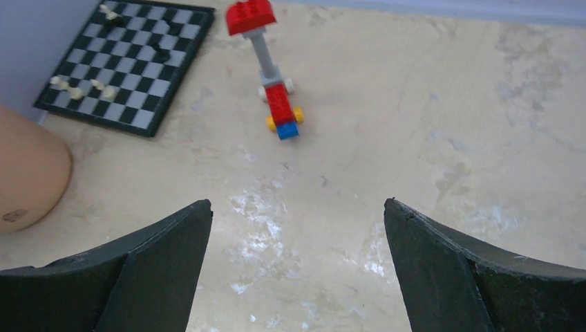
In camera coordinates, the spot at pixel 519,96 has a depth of 476 millimetres.
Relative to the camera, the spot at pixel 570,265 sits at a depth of 386 millimetres.
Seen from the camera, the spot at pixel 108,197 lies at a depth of 545 millimetres.
